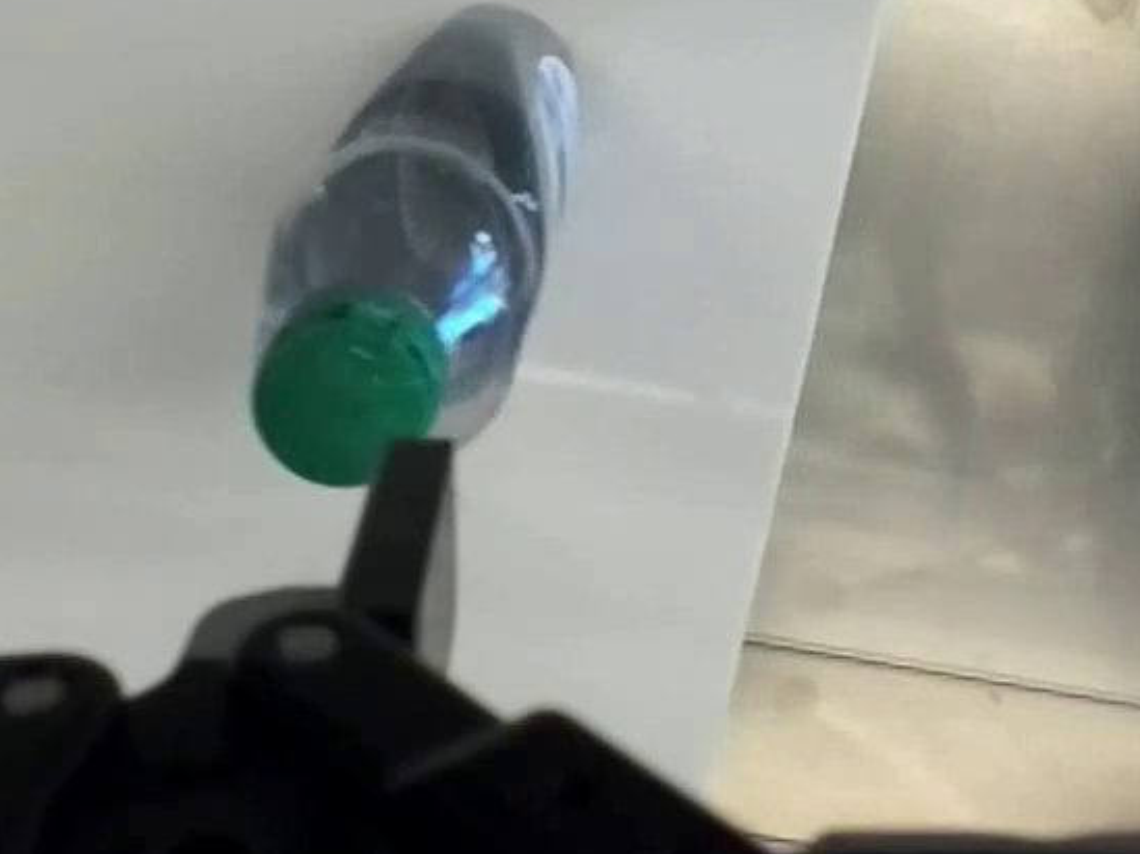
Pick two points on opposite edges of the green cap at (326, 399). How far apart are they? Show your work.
Actual span: about 3.7 cm
Edges: (268, 447), (428, 318)
Span in the image = sqrt((428 - 268)^2 + (447 - 318)^2) = 206 px
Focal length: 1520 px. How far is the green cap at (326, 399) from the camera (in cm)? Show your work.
Distance from the camera = focal length * actual span / span in the image = 1520 * 3.7 / 206 = 27.3 cm
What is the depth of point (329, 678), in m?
0.11
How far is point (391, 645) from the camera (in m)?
0.12
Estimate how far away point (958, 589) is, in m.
0.69
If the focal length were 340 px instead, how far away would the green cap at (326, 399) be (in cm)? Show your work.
Distance from the camera = focal length * actual span / span in the image = 340 * 3.7 / 206 = 6.1 cm
